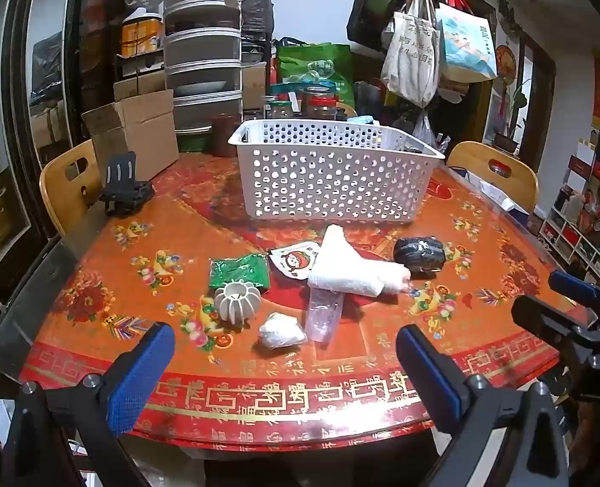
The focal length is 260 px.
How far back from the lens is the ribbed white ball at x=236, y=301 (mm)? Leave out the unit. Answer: 219
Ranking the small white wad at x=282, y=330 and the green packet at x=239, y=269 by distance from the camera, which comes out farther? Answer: green packet
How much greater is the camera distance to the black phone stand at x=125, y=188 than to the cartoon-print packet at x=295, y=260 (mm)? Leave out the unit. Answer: 77
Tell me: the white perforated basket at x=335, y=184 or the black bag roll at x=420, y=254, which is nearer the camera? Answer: black bag roll
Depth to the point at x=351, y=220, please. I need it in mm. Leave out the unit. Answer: 404
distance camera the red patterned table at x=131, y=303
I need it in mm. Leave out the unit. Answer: 242
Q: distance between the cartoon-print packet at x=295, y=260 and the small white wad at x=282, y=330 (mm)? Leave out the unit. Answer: 109
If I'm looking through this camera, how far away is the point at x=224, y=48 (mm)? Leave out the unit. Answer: 563
